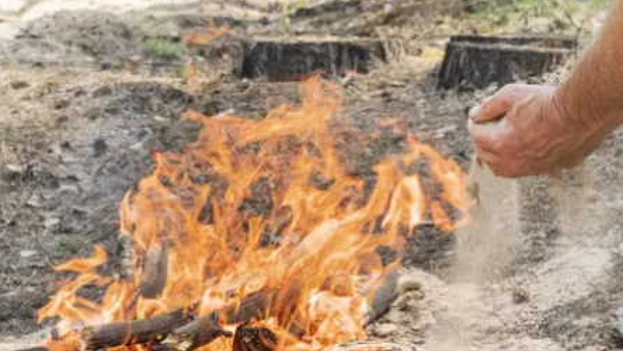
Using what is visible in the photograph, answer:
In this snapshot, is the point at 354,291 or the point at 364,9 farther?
the point at 364,9

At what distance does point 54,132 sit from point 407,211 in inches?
101

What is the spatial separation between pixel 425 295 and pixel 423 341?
437 millimetres

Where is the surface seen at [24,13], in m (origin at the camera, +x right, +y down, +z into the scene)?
(-3.06, -1.73, 10.89)

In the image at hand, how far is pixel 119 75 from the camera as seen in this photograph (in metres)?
7.91

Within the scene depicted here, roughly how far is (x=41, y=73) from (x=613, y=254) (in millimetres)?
5277

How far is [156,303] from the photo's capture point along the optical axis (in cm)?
376

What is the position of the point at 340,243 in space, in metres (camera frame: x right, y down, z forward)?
(0.12, 0.28, 4.14)

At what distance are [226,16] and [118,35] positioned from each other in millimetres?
1529

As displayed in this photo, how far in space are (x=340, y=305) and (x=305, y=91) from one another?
3.47 meters

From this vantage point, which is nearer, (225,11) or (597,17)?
(597,17)

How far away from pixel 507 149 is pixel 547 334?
1143 millimetres

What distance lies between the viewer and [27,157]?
6017mm

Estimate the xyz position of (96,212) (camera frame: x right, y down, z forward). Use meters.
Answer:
(-1.16, 0.20, 5.45)

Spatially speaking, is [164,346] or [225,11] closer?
[164,346]

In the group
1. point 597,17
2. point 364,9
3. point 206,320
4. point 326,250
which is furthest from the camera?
point 364,9

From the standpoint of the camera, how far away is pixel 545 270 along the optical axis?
4198mm

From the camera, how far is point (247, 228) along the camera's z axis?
5.07 meters

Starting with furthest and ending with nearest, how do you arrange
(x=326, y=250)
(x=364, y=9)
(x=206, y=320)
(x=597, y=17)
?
(x=364, y=9), (x=597, y=17), (x=326, y=250), (x=206, y=320)

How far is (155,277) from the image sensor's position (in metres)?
3.83

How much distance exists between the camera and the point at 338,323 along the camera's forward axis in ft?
12.2

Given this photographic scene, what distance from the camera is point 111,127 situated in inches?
255

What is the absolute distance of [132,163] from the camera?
5.99m
